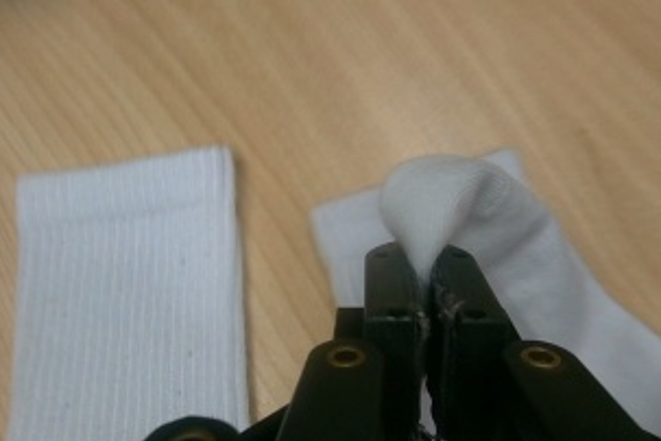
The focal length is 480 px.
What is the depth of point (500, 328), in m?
0.076
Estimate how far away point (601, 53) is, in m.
0.177
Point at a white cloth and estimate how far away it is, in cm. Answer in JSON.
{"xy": [131, 356], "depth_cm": 14.4}
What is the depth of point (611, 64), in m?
0.175
